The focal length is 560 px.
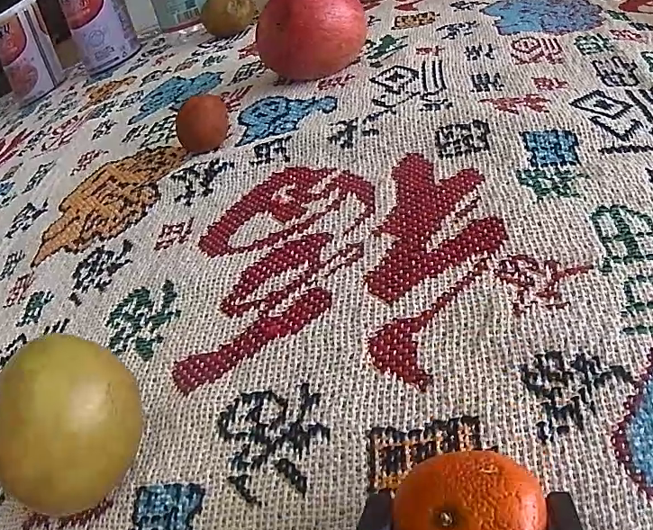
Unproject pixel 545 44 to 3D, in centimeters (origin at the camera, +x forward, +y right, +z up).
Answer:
(30.6, 12.5, 14.2)

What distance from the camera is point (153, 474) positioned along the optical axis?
0.499 ft

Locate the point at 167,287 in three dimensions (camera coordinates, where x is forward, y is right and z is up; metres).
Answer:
(0.215, -0.064, -0.007)

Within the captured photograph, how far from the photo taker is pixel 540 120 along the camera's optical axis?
9.00 inches

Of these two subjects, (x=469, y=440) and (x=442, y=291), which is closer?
(x=469, y=440)

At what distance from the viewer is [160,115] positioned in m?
0.37

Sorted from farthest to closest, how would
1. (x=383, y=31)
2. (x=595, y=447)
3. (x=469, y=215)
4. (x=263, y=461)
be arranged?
(x=383, y=31), (x=469, y=215), (x=263, y=461), (x=595, y=447)

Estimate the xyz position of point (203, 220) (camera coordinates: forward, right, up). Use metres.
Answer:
(0.247, -0.056, 0.021)

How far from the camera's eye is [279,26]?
30.7cm

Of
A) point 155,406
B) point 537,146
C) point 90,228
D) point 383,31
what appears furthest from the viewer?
point 383,31

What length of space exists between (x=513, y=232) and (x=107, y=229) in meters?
0.20

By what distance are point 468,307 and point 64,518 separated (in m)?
0.15

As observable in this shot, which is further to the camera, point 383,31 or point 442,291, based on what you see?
point 383,31

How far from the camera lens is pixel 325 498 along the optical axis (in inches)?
5.20

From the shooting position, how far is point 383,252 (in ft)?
0.64

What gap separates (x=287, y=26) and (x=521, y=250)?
8.05 inches

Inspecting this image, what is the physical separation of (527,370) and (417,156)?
125mm

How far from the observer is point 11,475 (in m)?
0.13

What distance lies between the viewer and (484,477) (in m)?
0.10

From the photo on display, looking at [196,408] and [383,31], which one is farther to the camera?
[383,31]

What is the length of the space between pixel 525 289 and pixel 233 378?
0.10 metres

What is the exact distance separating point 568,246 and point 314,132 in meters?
0.14

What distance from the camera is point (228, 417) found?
0.527 ft
